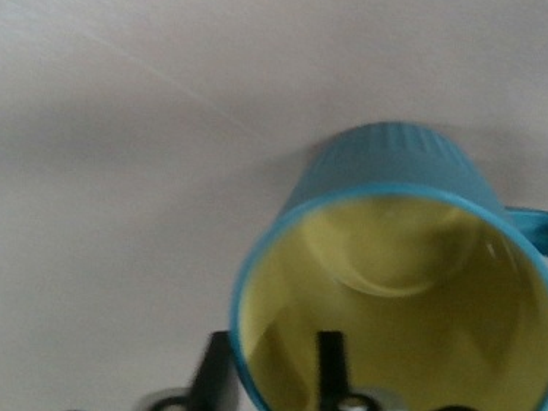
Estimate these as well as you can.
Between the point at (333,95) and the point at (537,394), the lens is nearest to the point at (537,394).
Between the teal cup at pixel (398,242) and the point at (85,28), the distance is 15.2 cm.
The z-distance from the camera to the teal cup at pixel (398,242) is 22.1 cm.
